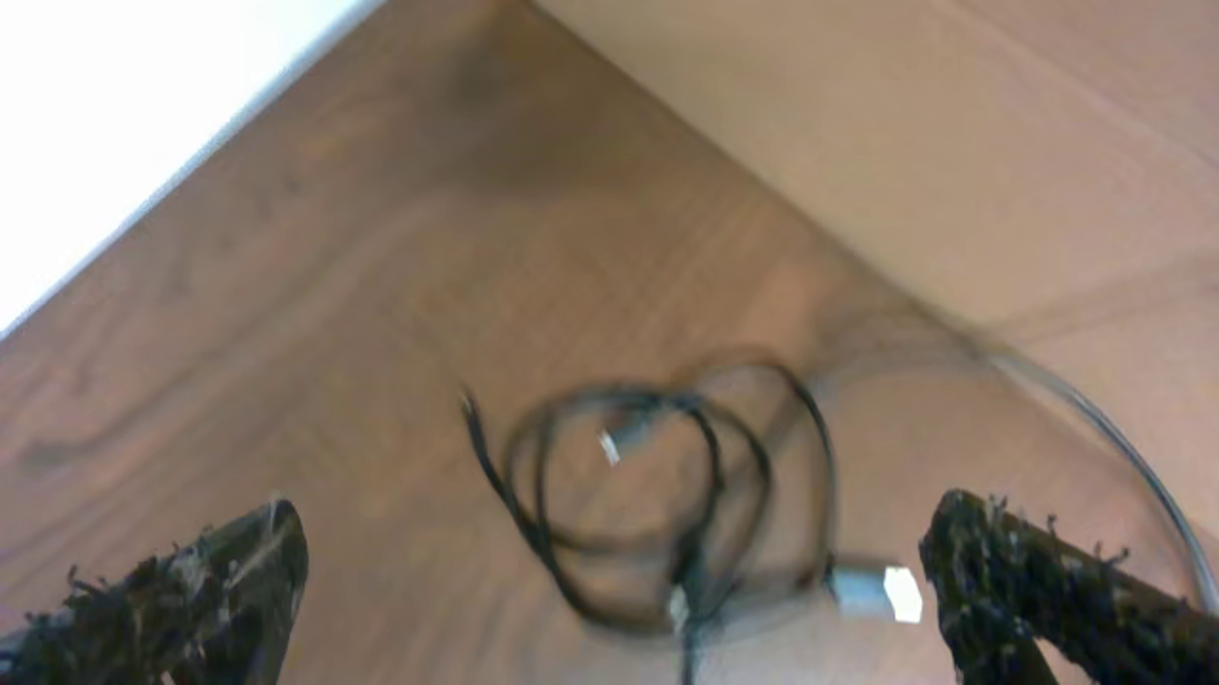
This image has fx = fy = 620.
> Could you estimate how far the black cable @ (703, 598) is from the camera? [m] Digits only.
0.311
